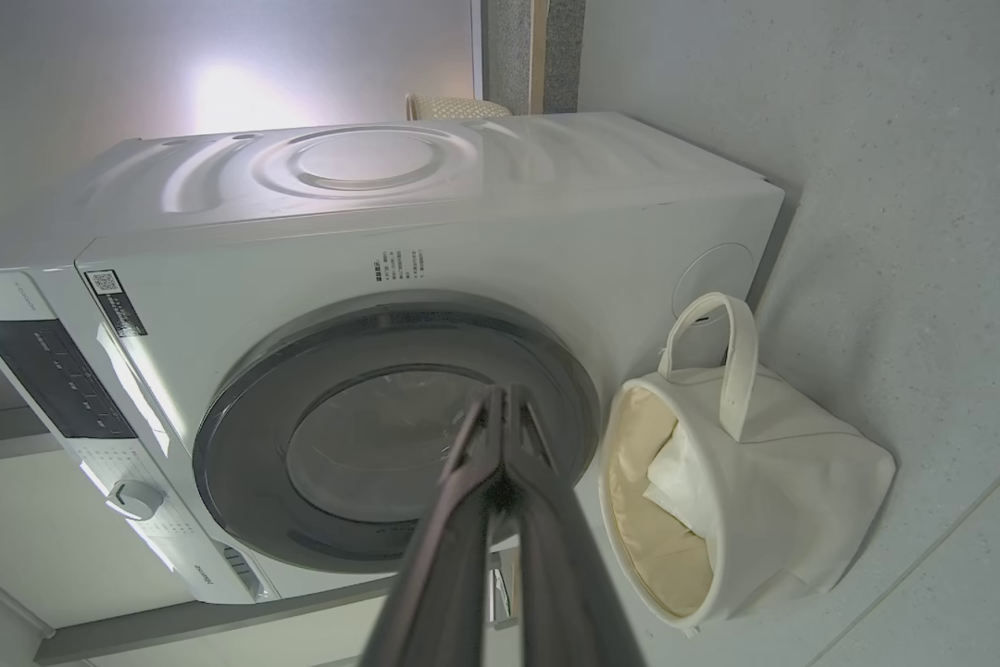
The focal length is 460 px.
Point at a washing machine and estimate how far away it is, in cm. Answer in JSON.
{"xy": [251, 307], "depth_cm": 42.1}
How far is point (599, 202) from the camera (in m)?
0.464
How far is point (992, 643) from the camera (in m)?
0.367
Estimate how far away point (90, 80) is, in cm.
96.8
